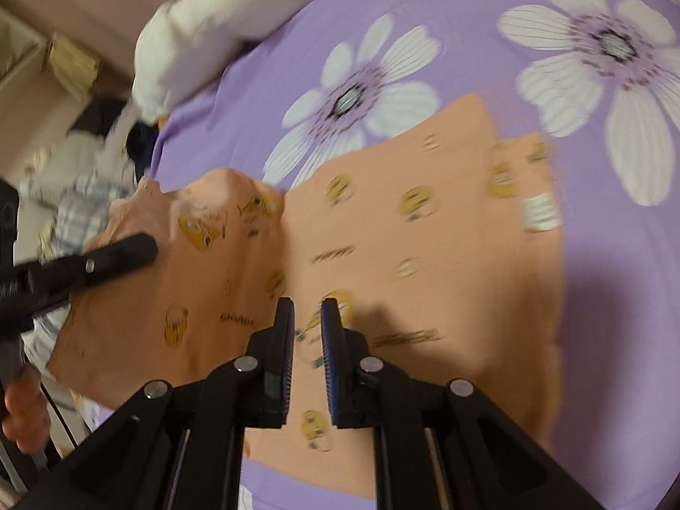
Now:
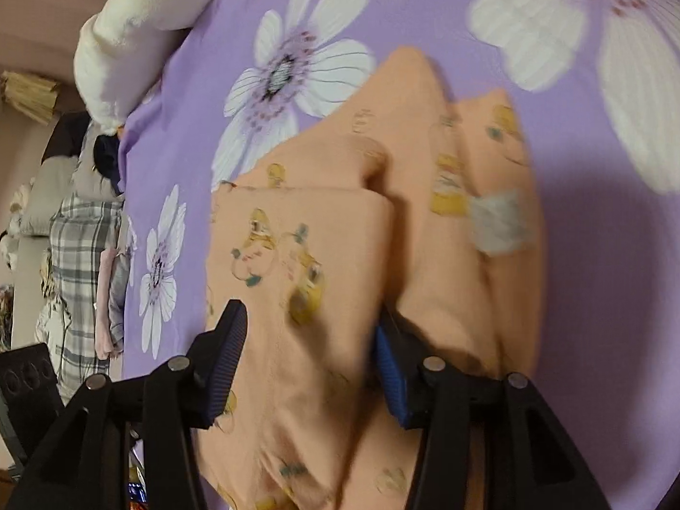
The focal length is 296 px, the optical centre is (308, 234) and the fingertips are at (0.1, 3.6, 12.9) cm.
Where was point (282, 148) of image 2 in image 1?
[347, 158]
